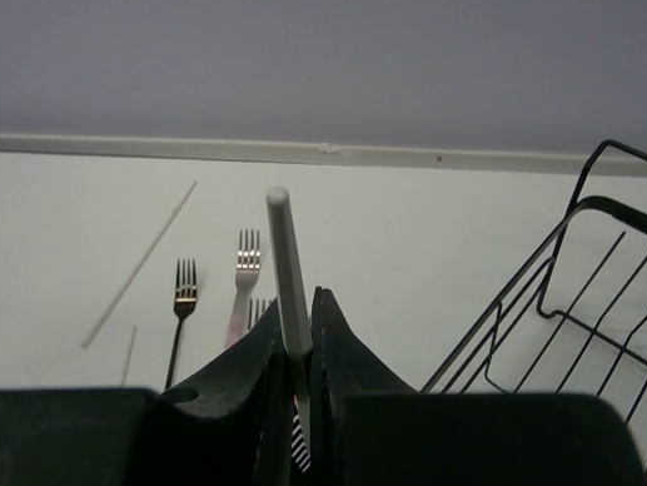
Which object, the point at x=65, y=73 or the point at x=431, y=35, has more distance to the camera?
Answer: The point at x=65, y=73.
Depth of the point at x=507, y=353 from the viewer?
Answer: 453 mm.
Compare the point at x=86, y=256 with the point at x=24, y=133: which one is closer to the camera?
Answer: The point at x=86, y=256.
What is the distance between the camera and the point at x=214, y=38?
Answer: 548 mm.
